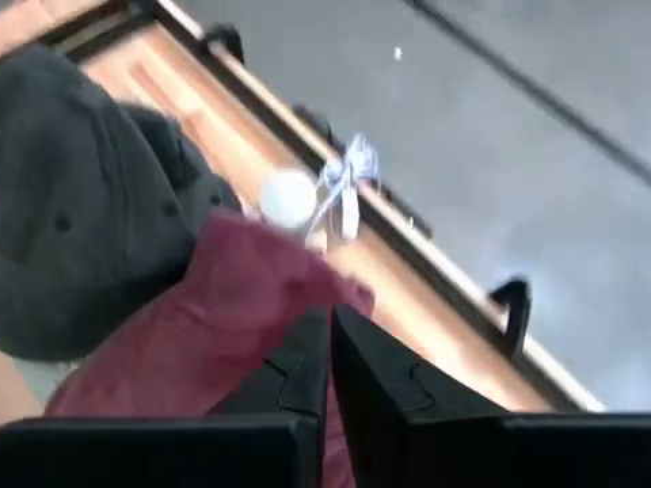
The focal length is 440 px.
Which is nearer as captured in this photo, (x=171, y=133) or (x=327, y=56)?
(x=171, y=133)

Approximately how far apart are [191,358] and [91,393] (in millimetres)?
84

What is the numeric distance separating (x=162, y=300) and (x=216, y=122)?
42.5 cm

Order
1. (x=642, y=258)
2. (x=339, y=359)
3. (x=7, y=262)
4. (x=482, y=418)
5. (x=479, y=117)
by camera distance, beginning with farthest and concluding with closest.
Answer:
(x=479, y=117), (x=642, y=258), (x=7, y=262), (x=339, y=359), (x=482, y=418)

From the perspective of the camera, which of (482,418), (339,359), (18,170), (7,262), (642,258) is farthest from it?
(642,258)

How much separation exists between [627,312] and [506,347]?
119.9 cm

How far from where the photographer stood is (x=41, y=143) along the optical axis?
0.23 metres

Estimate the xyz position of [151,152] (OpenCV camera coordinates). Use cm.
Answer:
(-10.0, -5.3, 24.5)

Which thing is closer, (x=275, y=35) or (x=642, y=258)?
(x=642, y=258)

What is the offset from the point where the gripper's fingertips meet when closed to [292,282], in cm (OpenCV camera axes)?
(-2.1, 0.3, 13.3)

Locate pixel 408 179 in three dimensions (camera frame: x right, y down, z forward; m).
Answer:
(0.291, -0.227, 1.578)

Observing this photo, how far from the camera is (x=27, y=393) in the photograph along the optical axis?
0.46 metres

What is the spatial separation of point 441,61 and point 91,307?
1.82m

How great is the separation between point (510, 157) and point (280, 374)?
1748 millimetres

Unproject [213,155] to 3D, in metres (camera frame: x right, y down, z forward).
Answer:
(-0.155, -0.123, 0.599)

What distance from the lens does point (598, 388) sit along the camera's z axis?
4.408 ft

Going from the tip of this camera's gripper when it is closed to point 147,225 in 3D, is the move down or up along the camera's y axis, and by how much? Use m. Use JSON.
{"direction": "up", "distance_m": 0.029}

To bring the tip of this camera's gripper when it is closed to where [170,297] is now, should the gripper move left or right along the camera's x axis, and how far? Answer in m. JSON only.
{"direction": "left", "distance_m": 0.093}

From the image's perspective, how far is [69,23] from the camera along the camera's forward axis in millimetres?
661

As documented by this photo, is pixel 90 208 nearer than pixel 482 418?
No

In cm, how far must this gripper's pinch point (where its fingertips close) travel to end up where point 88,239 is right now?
19.5

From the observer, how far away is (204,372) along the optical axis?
0.807 ft

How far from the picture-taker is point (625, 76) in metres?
1.84

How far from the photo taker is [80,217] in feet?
0.79

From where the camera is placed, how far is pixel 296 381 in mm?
66

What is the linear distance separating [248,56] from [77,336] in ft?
5.49

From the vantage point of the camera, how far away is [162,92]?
63.4 cm
